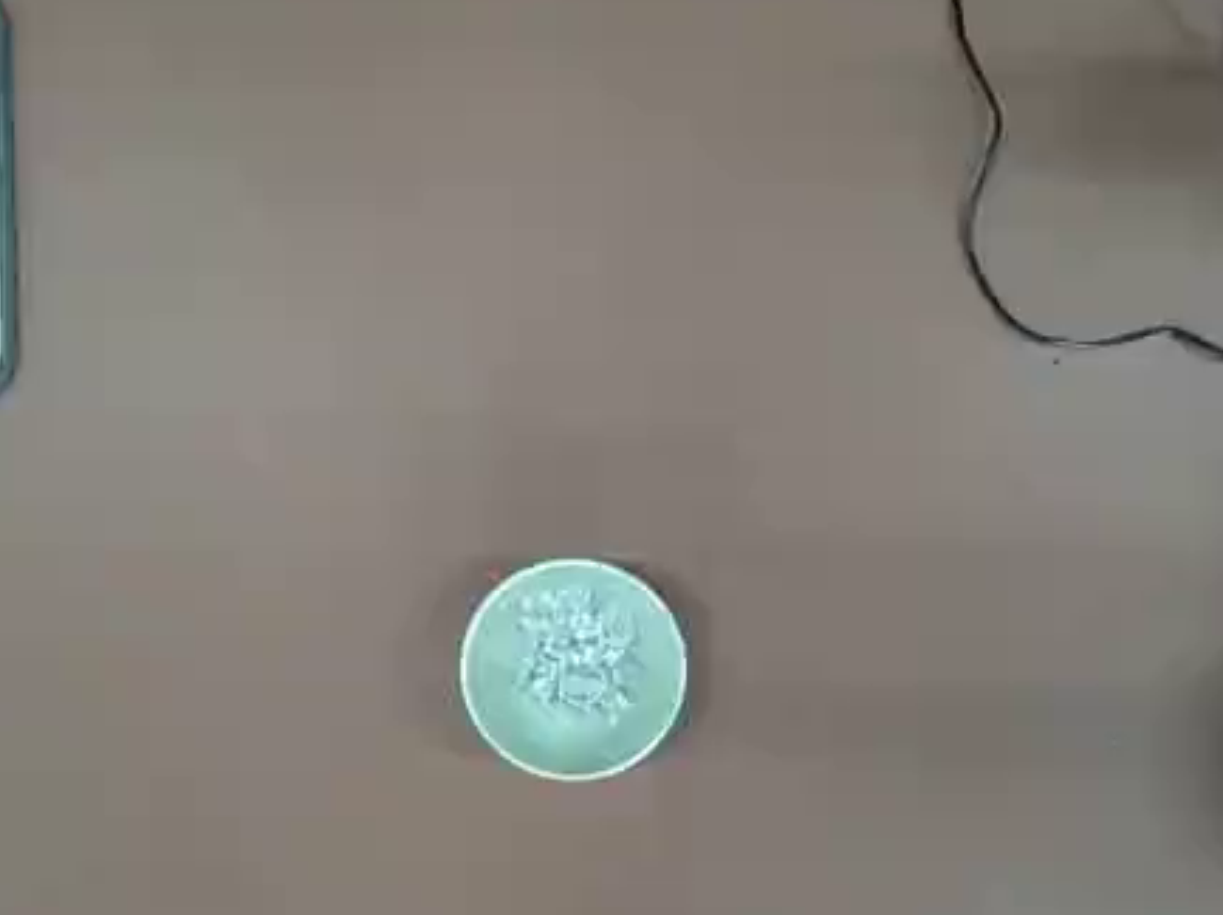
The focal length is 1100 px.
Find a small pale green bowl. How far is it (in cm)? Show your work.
Position in the image: (552, 744)
Edge pixels: (458, 670), (684, 670)
Size in the image = 684 - 458 = 226 px
True size ~ 12.5 cm
Depth = focal length * true size / size in the image = 1100 * 12.5 / 226 = 60.8 cm
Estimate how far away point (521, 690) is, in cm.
62.5
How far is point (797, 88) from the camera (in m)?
0.59
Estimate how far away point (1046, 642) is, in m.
0.63
